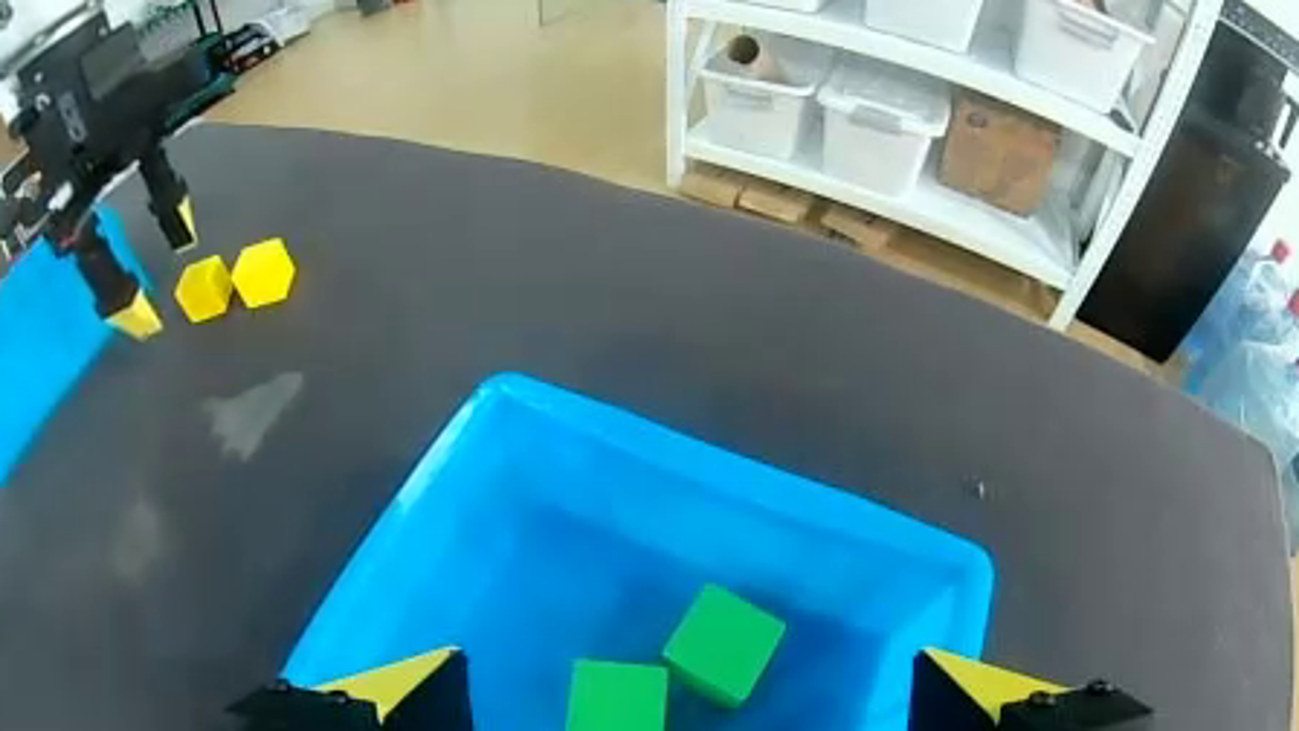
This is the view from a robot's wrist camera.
Q: Which horizontal direction in the frame leads the green cube at pixel <723, 645> to the yellow cube at pixel <265, 268>?
A: Left
Q: If a person carried the yellow cube at pixel <265, 268> to the green cube at pixel <723, 645>, would they be moving it farther from the camera or closer to the camera?
A: Closer
Q: Is the green cube at pixel <723, 645> too wide to fit between gripper fingers opened all the way to 0.013 meters? Write 1 for yes and 0 for no.
A: 1
Q: Take the green cube at pixel <723, 645> as the reference point: in the frame, is the yellow cube at pixel <265, 268> up or down from it?
A: Up
